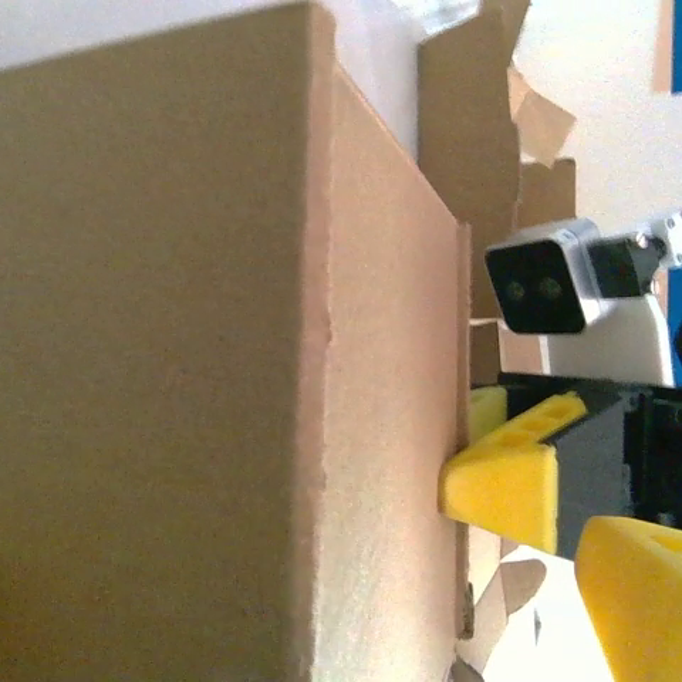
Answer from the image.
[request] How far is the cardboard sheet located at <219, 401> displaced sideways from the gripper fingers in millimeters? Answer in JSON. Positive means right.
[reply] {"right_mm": -10}
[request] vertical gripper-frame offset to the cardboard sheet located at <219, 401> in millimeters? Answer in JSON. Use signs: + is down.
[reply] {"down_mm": -38}
